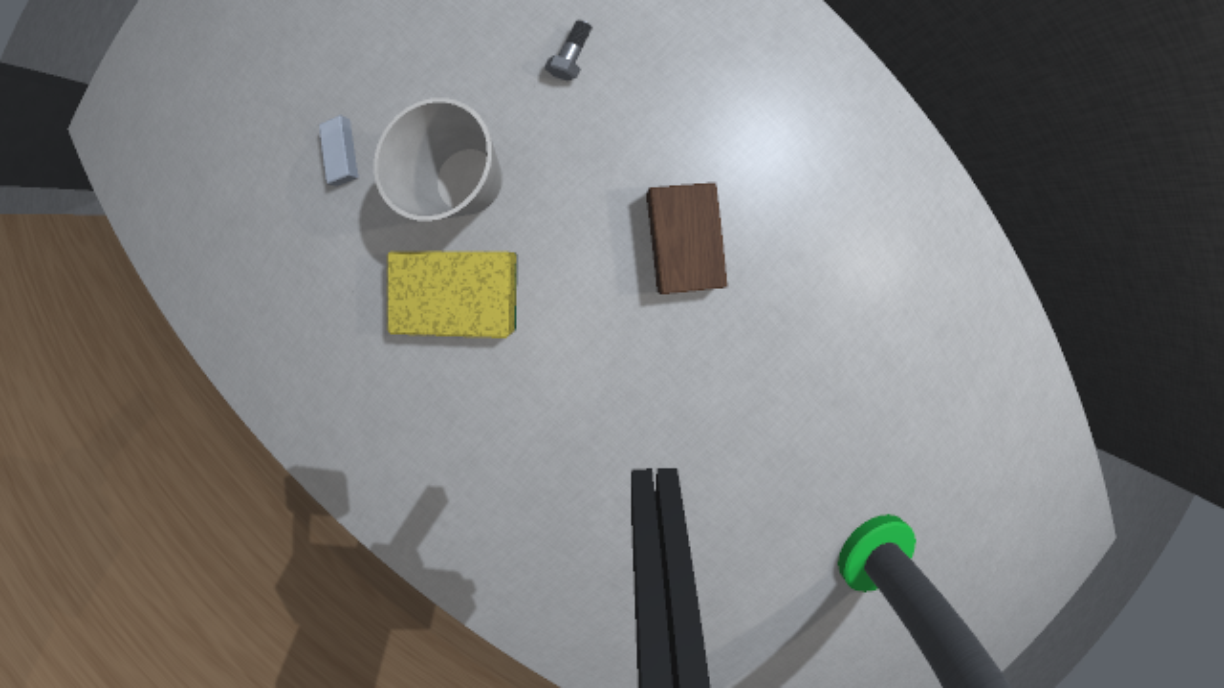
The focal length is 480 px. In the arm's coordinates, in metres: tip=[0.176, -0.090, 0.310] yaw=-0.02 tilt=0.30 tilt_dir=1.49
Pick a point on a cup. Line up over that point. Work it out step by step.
Cup: pixel (437, 161)
Where the gripper would land: (619, 334)
Error right in the picture ≈ -0.146 m
Error up in the picture ≈ 0.145 m
Picture right, in the arm's axes = (cos(yaw), sin(yaw)) = (cos(-0.02), sin(-0.02)) = (1.000, -0.020)
Picture up, in the arm's axes = (-sin(yaw), cos(yaw)) = (0.020, 1.000)
Move = error right × picture right + error up × picture up = -0.146 × (1.000, -0.020) + 0.145 × (0.020, 1.000) = (-0.143, 0.148) m
Goal = tip + move = (0.176, -0.090) + (-0.143, 0.148) = (0.033, 0.058) m
Length of the move = √((-0.143)² + 0.148²) = 0.206 m
Already lined up (within 0.02 m)? 0.206 ≥ 0.02, so no
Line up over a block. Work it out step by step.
Block: pixel (687, 237)
Where the gripper would land: (619, 334)
Error right in the picture ≈ 0.050 m
Error up in the picture ≈ 0.077 m
Picture right, in the arm's axes = (cos(yaw), sin(yaw)) = (cos(-0.02), sin(-0.02)) = (1.000, -0.020)
Picture up, in the arm's axes = (-sin(yaw), cos(yaw)) = (0.020, 1.000)
Move = error right × picture right + error up × picture up = 0.050 × (1.000, -0.020) + 0.077 × (0.020, 1.000) = (0.052, 0.076) m
Goal = tip + move = (0.176, -0.090) + (0.052, 0.076) = (0.228, -0.014) m
Length of the move = √(0.052² + 0.076²) = 0.092 m
Already lined up (within 0.02 m)? 0.092 ≥ 0.02, so no
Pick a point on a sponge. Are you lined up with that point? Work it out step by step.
Sponge: pixel (452, 293)
Where the gripper would land: (619, 334)
Error right in the picture ≈ -0.127 m
Error up in the picture ≈ 0.038 m
Picture right, in the arm's axes = (cos(yaw), sin(yaw)) = (cos(-0.02), sin(-0.02)) = (1.000, -0.020)
Picture up, in the arm's axes = (-sin(yaw), cos(yaw)) = (0.020, 1.000)
Move = error right × picture right + error up × picture up = -0.127 × (1.000, -0.020) + 0.038 × (0.020, 1.000) = (-0.126, 0.041) m
Goal = tip + move = (0.176, -0.090) + (-0.126, 0.041) = (0.050, -0.049) m
Length of the move = √((-0.126)² + 0.041²) = 0.133 m
Lined up (within 0.02 m)? 0.133 ≥ 0.02, so no
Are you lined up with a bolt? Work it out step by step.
Bolt: pixel (570, 52)
Where the gripper would land: (619, 334)
Error right in the picture ≈ -0.038 m
Error up in the picture ≈ 0.231 m
Picture right, in the arm's axes = (cos(yaw), sin(yaw)) = (cos(-0.02), sin(-0.02)) = (1.000, -0.020)
Picture up, in the arm's axes = (-sin(yaw), cos(yaw)) = (0.020, 1.000)
Move = error right × picture right + error up × picture up = -0.038 × (1.000, -0.020) + 0.231 × (0.020, 1.000) = (-0.033, 0.232) m
Goal = tip + move = (0.176, -0.090) + (-0.033, 0.232) = (0.143, 0.142) m
Length of the move = √((-0.033)² + 0.232²) = 0.234 m
Lined up (within 0.02 m)? 0.234 ≥ 0.02, so no
